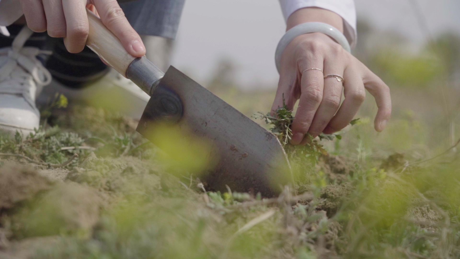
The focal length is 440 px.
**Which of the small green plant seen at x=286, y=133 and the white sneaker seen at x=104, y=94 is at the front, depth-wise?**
the small green plant

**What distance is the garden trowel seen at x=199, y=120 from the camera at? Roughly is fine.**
37 centimeters

